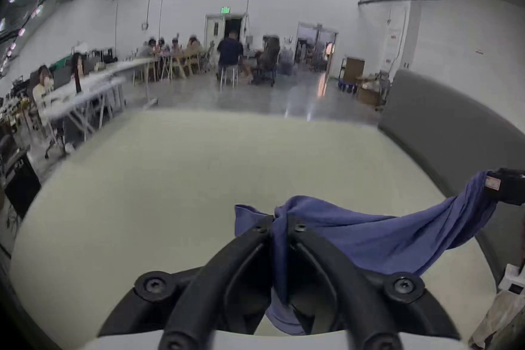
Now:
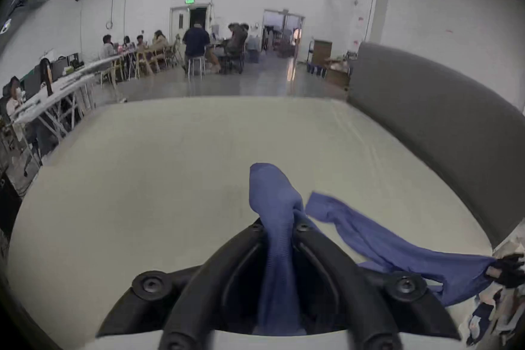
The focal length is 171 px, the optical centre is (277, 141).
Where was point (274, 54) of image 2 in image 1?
[306, 68]
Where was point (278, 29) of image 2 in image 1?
[311, 43]
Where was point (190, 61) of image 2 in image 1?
[223, 70]
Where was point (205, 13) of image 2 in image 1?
[240, 23]
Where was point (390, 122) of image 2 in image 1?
[419, 155]
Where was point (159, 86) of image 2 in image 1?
[191, 90]
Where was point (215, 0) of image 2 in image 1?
[250, 12]
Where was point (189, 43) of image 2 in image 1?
[222, 53]
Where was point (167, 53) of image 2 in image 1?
[201, 59]
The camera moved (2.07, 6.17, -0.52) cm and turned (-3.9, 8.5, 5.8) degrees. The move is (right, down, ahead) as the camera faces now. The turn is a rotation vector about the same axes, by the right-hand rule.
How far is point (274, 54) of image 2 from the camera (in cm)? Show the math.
Same point in image 1: (306, 68)
Lens distortion: too large to triangulate
Depth by eye: about 651.2 cm
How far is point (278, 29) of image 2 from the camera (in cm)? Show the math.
Same point in image 1: (311, 43)
Lens distortion: too large to triangulate
Depth by eye: about 593.0 cm
